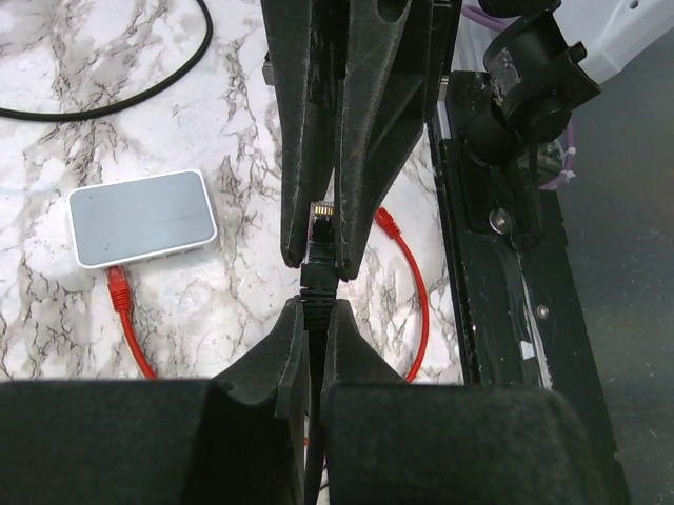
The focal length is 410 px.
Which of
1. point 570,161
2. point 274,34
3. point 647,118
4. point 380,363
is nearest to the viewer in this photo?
point 380,363

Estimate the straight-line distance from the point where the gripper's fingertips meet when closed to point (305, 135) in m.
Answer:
0.06

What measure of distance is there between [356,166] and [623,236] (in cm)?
45.3

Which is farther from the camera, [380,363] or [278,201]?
[278,201]

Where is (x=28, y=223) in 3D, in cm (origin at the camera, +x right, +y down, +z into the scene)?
(-24.7, -2.7, 32.4)

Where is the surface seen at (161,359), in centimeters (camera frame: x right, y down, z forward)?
(-13.6, 7.7, 31.2)

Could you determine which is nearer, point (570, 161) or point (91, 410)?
point (91, 410)

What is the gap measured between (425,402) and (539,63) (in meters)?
0.36

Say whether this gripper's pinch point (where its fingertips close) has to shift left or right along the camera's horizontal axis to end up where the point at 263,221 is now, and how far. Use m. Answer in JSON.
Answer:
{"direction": "left", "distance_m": 0.062}

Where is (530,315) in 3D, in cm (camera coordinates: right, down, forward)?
(18.2, 5.5, 39.4)

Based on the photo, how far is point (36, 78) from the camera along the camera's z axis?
368 millimetres

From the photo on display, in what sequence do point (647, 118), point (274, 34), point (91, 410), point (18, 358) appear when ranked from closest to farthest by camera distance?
1. point (91, 410)
2. point (274, 34)
3. point (18, 358)
4. point (647, 118)

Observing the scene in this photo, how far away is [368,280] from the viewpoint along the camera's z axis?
37.2 cm

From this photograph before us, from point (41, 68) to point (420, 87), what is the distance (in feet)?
1.28

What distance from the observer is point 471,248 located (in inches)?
15.97

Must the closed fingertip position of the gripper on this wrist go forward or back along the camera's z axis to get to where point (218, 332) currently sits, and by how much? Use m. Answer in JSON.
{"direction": "forward", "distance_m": 0.178}

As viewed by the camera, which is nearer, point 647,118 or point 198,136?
point 198,136

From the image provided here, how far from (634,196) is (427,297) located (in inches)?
11.97

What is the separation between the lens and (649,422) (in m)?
0.38

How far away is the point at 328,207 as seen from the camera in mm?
135

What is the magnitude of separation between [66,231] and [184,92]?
0.17 metres

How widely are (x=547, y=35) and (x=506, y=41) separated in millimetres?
33

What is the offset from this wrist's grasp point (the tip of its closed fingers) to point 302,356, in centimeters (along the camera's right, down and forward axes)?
(-0.2, 0.3, -5.6)

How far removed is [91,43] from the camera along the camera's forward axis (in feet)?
1.29

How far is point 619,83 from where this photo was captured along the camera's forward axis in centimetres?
54.6

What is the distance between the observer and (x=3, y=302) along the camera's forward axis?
0.988ft

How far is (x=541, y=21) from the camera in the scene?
0.32m
